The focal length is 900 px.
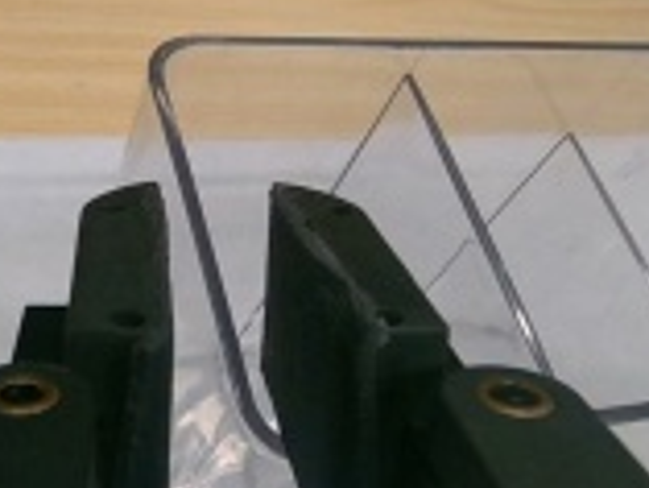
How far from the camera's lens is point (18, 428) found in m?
0.066

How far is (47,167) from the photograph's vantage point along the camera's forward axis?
22.6cm

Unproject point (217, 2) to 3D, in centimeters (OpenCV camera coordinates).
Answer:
(-3.9, -8.5, 31.7)

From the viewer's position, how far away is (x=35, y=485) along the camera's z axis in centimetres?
6.1

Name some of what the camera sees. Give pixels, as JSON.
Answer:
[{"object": "organizer", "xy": [560, 237]}]

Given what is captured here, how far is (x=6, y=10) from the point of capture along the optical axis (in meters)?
0.281

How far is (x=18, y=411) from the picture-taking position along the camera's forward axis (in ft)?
0.224

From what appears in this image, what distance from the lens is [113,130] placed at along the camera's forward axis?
0.270 m

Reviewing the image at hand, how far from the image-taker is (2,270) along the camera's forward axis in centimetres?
20.5

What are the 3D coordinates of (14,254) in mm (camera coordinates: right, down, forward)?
(-75, 2, 209)

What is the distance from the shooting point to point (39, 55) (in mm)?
276
